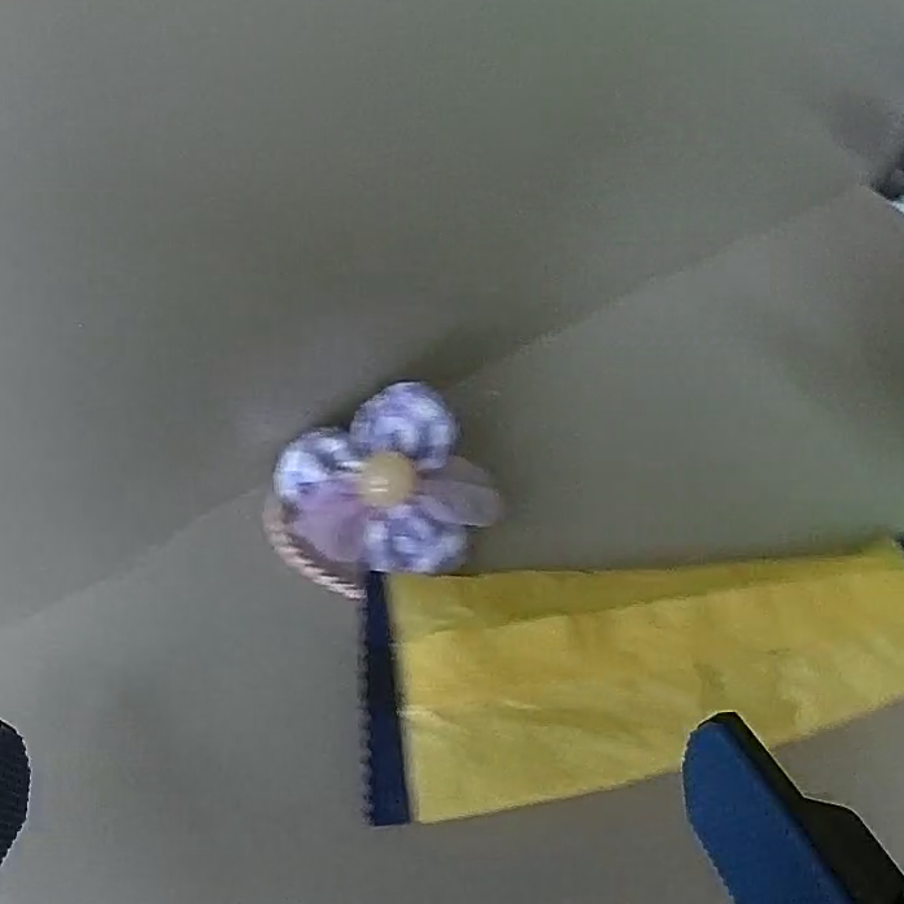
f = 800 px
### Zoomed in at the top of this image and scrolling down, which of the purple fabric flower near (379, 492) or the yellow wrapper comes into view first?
the purple fabric flower

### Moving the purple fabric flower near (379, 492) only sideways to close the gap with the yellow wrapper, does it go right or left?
right

